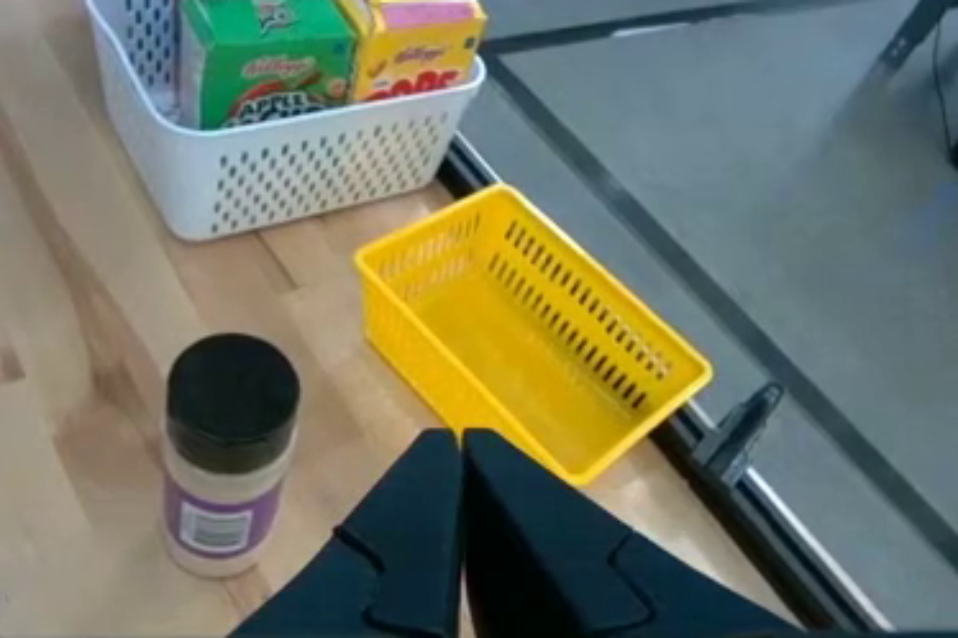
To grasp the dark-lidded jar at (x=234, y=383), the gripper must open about 0.042 meters.
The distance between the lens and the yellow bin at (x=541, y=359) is 0.455 meters.
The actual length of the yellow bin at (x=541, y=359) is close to 0.161 meters.
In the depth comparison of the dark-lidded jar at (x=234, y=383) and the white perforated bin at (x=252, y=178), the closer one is the dark-lidded jar.
